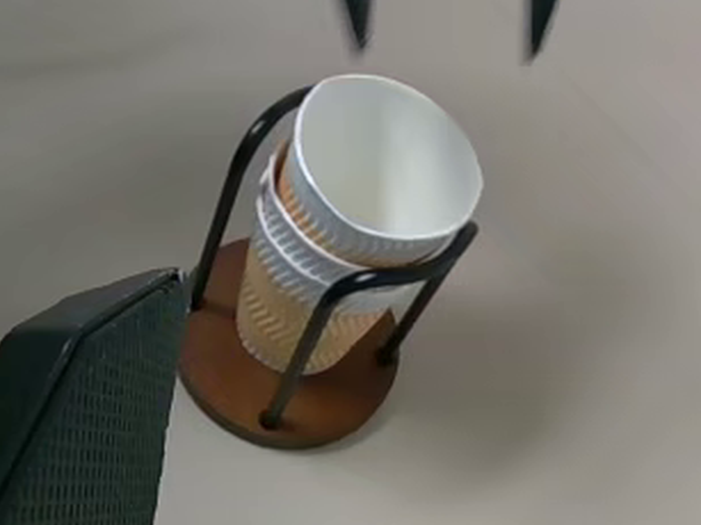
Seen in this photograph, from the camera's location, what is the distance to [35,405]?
2.80 inches

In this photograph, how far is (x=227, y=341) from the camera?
0.383 meters

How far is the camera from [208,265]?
38.6 centimetres

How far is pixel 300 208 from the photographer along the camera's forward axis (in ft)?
0.994

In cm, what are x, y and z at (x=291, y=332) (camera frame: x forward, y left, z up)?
(34.7, 2.2, -2.6)

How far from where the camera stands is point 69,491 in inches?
2.90

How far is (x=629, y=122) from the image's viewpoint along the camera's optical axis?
0.564 m

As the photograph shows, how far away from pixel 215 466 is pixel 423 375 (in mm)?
102

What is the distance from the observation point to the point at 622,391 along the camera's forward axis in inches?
17.35

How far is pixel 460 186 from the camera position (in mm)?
312

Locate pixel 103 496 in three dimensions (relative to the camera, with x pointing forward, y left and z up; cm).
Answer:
(8.1, 2.1, -2.0)

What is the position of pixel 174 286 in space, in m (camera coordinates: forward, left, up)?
(0.103, 0.019, -0.003)

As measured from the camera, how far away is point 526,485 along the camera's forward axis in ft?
1.309
